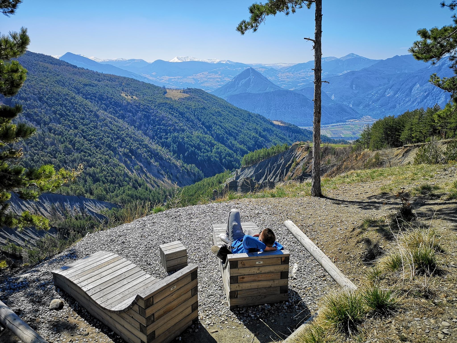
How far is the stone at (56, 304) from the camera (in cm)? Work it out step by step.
Endpoints: (49, 304), (63, 304)
Actual size ≈ 25.5 cm
Apparent size = 63 − 49 = 14 px
Focal length ≈ 260 px
Depth = focal length × actual size ÷ apparent size = 260 × 25.5 ÷ 14 = 473.6 cm
